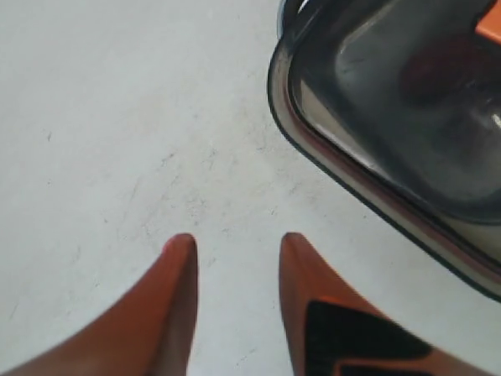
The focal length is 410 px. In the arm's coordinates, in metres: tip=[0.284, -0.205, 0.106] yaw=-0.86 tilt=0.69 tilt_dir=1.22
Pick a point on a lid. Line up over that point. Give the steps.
Lid: pixel (402, 99)
Spot straight below the gripper: (315, 260)
Error right in the picture ≈ 0.051 m
Error up in the picture ≈ 0.085 m
Picture right, in the arm's axes = (cos(yaw), sin(yaw)) = (cos(-0.86), sin(-0.86)) = (0.652, -0.758)
Picture up, in the arm's axes = (-sin(yaw), cos(yaw)) = (0.758, 0.652)
Move = error right × picture right + error up × picture up = 0.051 × (0.652, -0.758) + 0.085 × (0.758, 0.652) = (0.098, 0.017) m
New position = tip + move = (0.284, -0.205) + (0.098, 0.017) = (0.382, -0.188) m
Distance to move = √(0.098² + 0.017²) = 0.099 m
Lined up before moving (within 0.02 m)? 0.099 ≥ 0.02, so no
